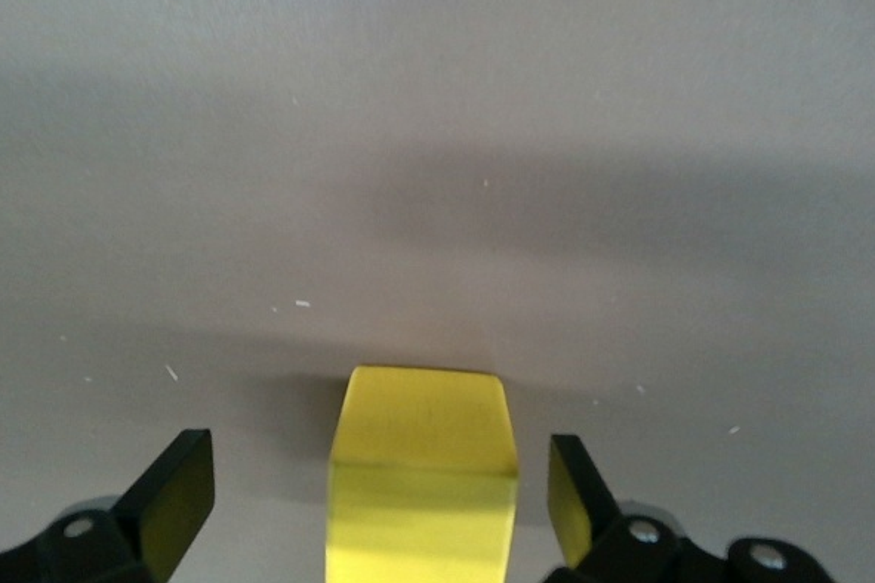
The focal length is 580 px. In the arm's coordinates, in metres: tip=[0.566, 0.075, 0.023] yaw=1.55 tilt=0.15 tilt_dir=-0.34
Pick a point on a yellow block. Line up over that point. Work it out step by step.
Yellow block: at (424, 478)
Spot straight below the gripper: (386, 447)
Error right in the image ≈ 0.011 m
Error up in the image ≈ 0.005 m, after correcting for the viewing angle (in raw pixels, the point is below the landing spot)
Image right, in the arm's axes = (cos(yaw), sin(yaw)) = (cos(1.55), sin(1.55)) = (0.021, 1.000)
Image up, in the arm's axes = (-sin(yaw), cos(yaw)) = (-1.000, 0.021)
Move = error right × image right + error up × image up = 0.011 × (0.021, 1.000) + 0.005 × (-1.000, 0.021) = (-0.005, 0.011) m
New position = tip + move = (0.566, 0.075) + (-0.005, 0.011) = (0.561, 0.086) m
Length of the move = √((-0.005)² + 0.011²) = 0.012 m
Lined up before moving (within 0.02 m)? 0.012 < 0.02, so yes
